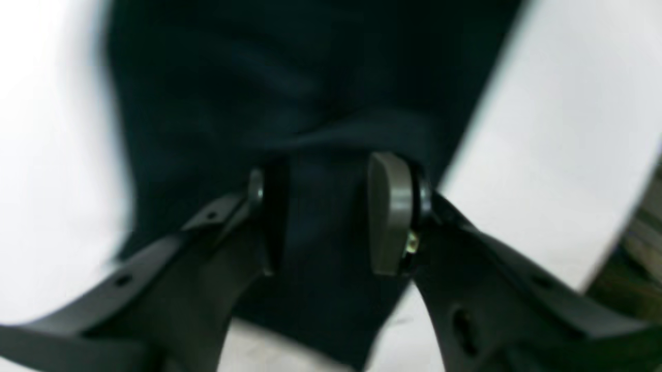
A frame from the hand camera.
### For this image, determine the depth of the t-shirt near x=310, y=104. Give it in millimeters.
159

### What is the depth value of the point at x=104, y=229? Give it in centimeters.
20.1

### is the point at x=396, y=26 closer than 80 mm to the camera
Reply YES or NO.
NO

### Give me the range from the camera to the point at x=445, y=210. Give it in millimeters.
86

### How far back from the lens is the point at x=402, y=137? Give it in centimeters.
16.9

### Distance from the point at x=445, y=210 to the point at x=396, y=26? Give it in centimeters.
10.9

